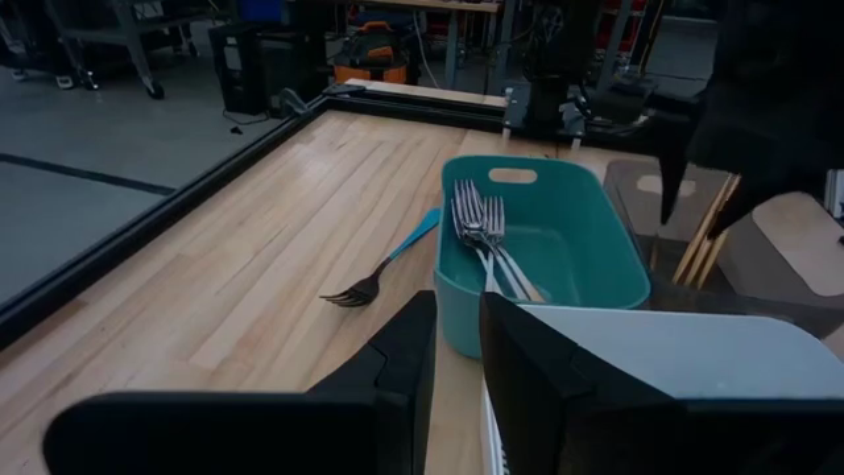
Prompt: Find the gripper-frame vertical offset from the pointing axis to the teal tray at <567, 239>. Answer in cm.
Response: 9.4 cm down

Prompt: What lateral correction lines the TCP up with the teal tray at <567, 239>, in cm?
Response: 13.7 cm to the right

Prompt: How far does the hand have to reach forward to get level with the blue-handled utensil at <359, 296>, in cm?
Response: about 23.8 cm

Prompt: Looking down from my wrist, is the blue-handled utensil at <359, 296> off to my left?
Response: yes

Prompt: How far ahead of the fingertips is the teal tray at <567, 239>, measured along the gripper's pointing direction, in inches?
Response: about 12.6 in

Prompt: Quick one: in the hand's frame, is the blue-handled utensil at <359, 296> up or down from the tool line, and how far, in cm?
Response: 11.7 cm down

